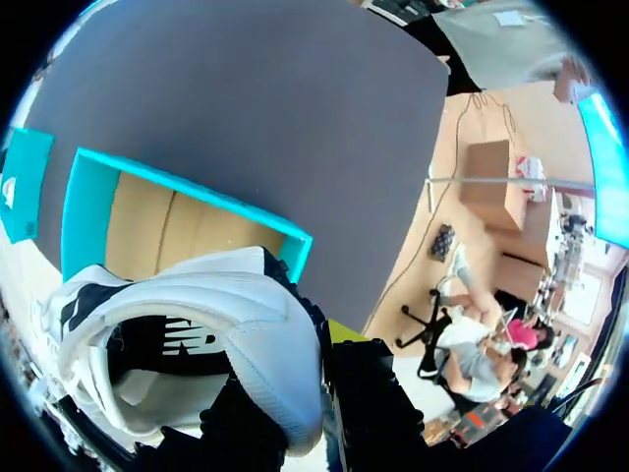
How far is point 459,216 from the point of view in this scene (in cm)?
141.2

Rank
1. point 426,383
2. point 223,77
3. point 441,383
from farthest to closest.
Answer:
point 426,383 → point 441,383 → point 223,77

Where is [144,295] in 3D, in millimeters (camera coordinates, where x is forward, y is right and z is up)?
(69, -75, -25)

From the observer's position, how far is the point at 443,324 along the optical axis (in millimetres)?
1100

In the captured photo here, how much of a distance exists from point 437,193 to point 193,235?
5.070 ft

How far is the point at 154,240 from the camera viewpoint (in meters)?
0.29

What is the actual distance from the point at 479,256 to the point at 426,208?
38.73 inches

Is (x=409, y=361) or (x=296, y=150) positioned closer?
(x=296, y=150)

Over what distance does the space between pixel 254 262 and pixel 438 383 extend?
4.870 feet

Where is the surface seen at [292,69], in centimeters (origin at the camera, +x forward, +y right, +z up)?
(29.6, -3.9, 32.7)

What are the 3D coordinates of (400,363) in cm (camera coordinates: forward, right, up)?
(160.9, 83.7, -116.8)

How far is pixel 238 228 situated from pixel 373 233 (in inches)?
9.94

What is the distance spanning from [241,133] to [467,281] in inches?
59.25

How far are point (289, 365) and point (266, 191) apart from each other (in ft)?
0.99

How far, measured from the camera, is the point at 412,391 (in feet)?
6.03

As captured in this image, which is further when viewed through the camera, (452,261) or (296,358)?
(452,261)

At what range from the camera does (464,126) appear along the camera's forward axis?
128.0 centimetres

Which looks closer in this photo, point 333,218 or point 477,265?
point 333,218

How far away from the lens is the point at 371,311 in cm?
43.5

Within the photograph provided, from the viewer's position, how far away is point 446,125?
1232 mm

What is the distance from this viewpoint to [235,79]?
27.7 cm

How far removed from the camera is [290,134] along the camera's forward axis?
324mm

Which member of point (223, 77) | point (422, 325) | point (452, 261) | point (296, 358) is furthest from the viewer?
point (422, 325)
